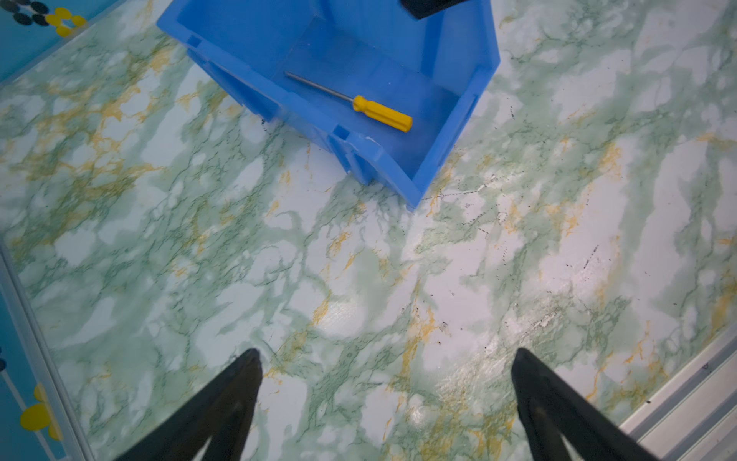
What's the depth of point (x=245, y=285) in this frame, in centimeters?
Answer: 27.7 centimeters.
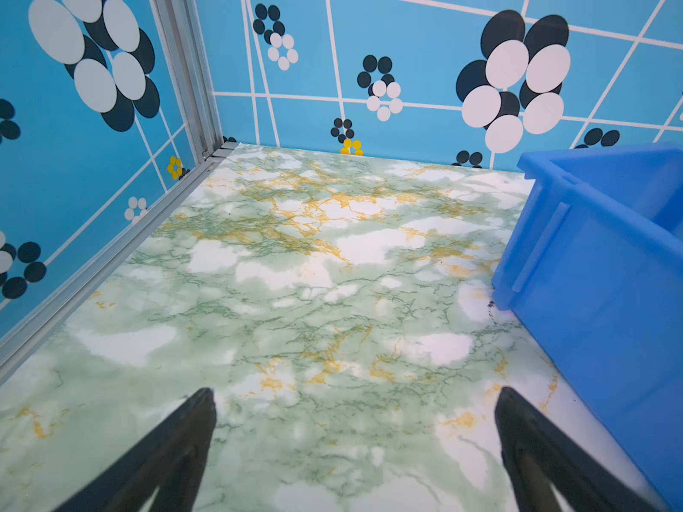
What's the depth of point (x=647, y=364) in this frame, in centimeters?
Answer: 14.4 centimeters.
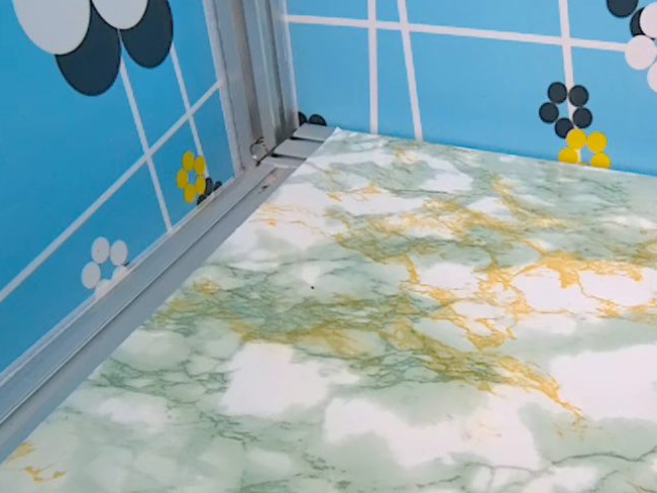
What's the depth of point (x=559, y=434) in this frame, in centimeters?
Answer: 24.6 centimeters.
